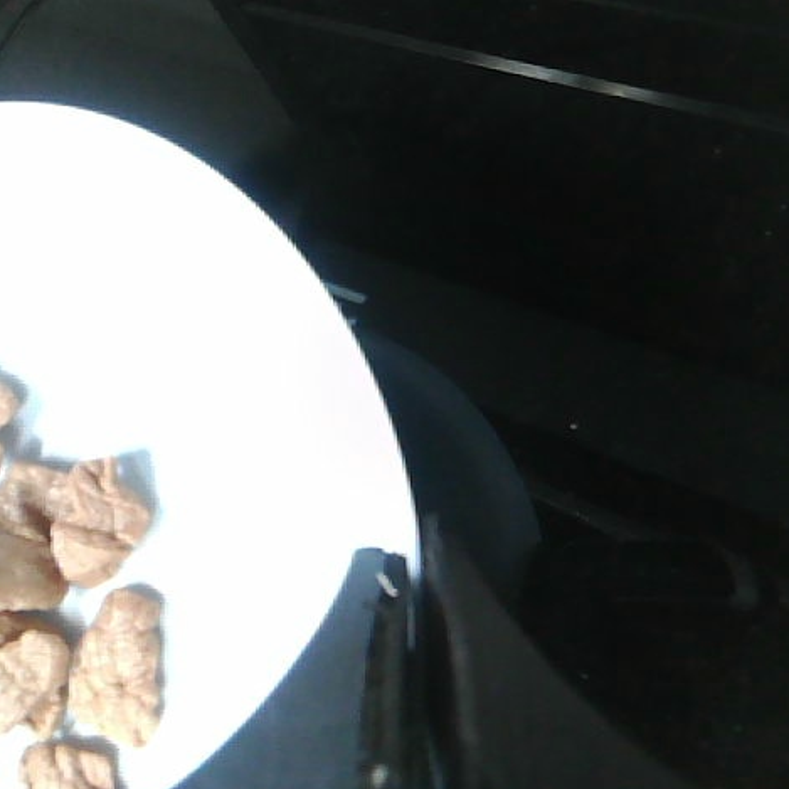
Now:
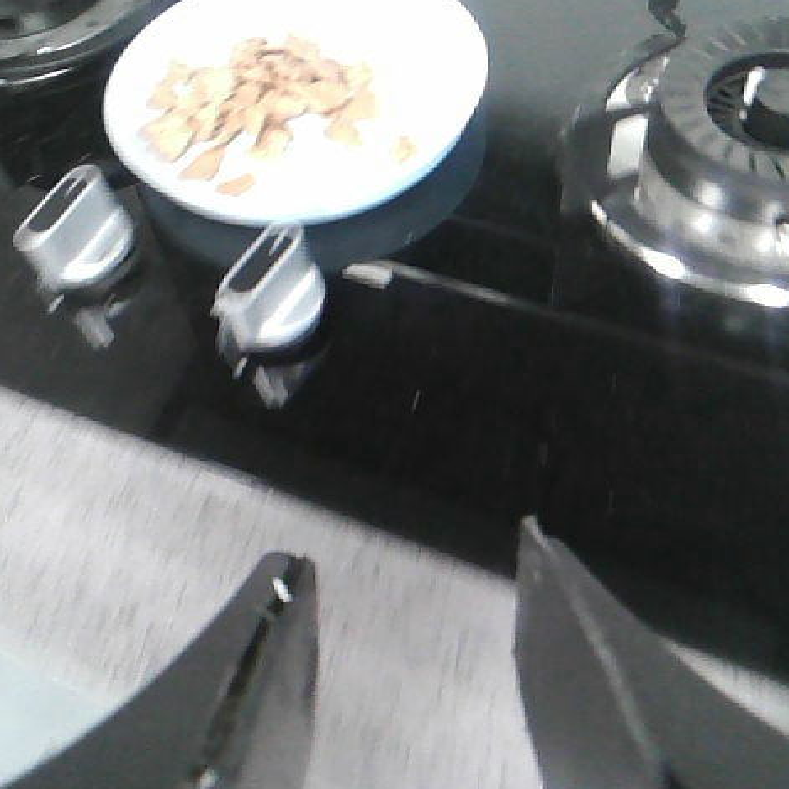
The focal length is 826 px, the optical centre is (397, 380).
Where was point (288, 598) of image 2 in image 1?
on the gripper
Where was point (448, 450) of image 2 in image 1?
out of view
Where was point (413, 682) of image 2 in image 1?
out of view
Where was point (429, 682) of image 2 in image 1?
out of view
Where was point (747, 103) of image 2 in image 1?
out of view
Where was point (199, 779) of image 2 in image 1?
on the gripper
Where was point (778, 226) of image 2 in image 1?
out of view
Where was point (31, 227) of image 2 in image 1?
out of view
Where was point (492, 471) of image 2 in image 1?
out of view
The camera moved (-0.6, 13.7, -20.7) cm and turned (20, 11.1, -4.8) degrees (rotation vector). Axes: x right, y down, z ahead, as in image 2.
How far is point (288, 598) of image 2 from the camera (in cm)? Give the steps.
Same point in image 1: it moves with the camera, so can't triangulate
Depth ≈ 9.6 cm
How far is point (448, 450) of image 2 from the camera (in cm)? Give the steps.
Same point in image 1: out of view, so can't triangulate
Depth ≈ 31.3 cm
